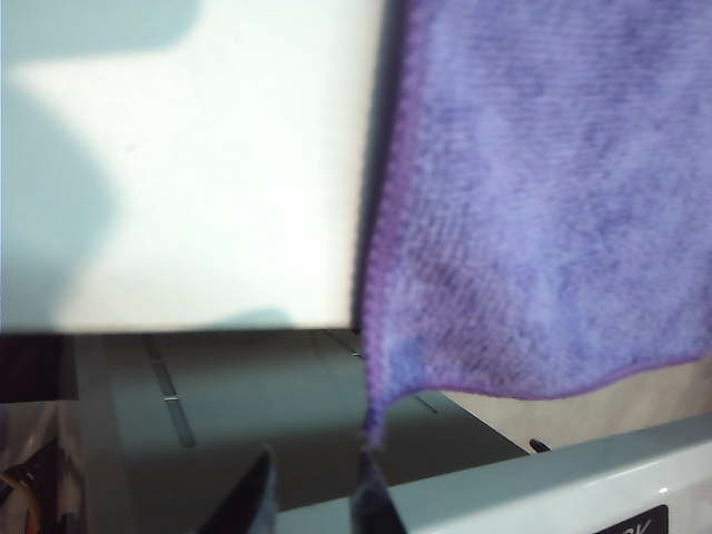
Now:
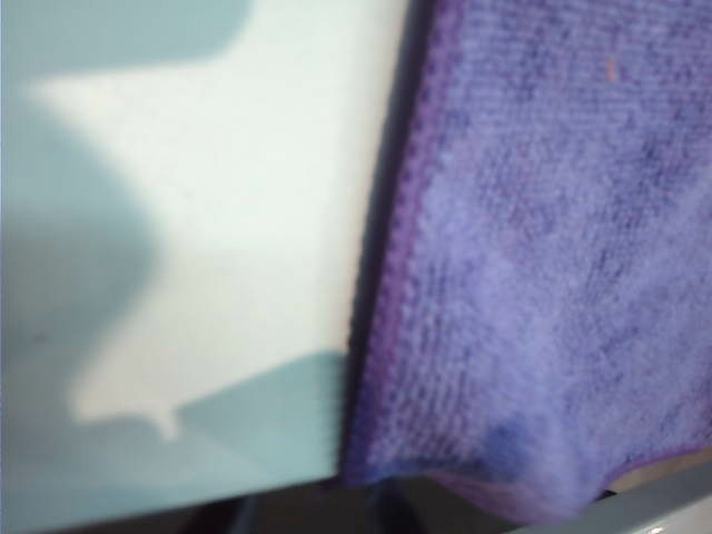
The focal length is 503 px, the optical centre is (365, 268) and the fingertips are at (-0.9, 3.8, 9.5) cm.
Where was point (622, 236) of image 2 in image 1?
[609, 110]
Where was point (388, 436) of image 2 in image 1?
[400, 266]
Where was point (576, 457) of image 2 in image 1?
[573, 333]
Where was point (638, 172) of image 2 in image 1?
[621, 49]
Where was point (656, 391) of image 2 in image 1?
[654, 287]
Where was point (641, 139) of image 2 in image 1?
[622, 16]
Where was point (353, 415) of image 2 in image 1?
[370, 247]
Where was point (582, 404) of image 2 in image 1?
[581, 286]
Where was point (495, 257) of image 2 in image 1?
[492, 111]
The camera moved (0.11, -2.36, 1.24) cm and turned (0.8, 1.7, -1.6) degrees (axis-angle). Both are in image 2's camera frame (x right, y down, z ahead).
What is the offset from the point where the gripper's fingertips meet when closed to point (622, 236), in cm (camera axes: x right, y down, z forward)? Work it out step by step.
Same point in image 1: (609, 110)
Lens distortion: small
With the camera's turn undone = (609, 110) rotated by (-0.8, -1.7, 1.6) degrees = (594, 126)
Parallax in y = 126 - 236 = -110 px
Pixels from centre = 126 - 268 = -142 px
Depth = (focal length * move down - pixels from centre * move ahead) / parallax = (503 * (-2.36) - (-142) * 1.24) / (-110) = (-1187.08 - (-176.08)) / (-110) = -1011 / (-110) = 9.2 cm
Right of the camera = (x - centre x) * depth / focal length = (622 - 365) * 9.2 / 503 = 4.7 cm
Down from the camera = (y - centre y) * depth / focal length = (236 - 268) * 9.2 / 503 = -0.6 cm
From the fingertips = (right, down, depth) - fingertips = (4.7, -0.6, 9.2) - (-0.9, 3.8, 9.5) = (5.6, -4.4, -0.3) cm
Between the fingers? no
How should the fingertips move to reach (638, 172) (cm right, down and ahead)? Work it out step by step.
Same point in image 1: (621, 49)
Lens distortion: small
With the camera's turn undone = (621, 49) rotated by (-0.8, -1.7, 1.6) degrees = (607, 67)
Parallax in y = 67 - 172 = -105 px
Pixels from centre = 67 - 268 = -201 px
Depth = (focal length * move down - pixels from centre * move ahead) / parallax = (503 * (-2.36) - (-201) * 1.24) / (-105) = (-1187.08 - (-249.24)) / (-105) = -937.84 / (-105) = 8.9 cm
Right of the camera = (x - centre x) * depth / focal length = (638 - 365) * 8.9 / 503 = 4.8 cm
Down from the camera = (y - centre y) * depth / focal length = (172 - 268) * 8.9 / 503 = -1.7 cm
From the fingertips = (right, down, depth) - fingertips = (4.8, -1.7, 8.9) - (-0.9, 3.8, 9.5) = (5.7, -5.5, -0.6) cm
Between the fingers? no
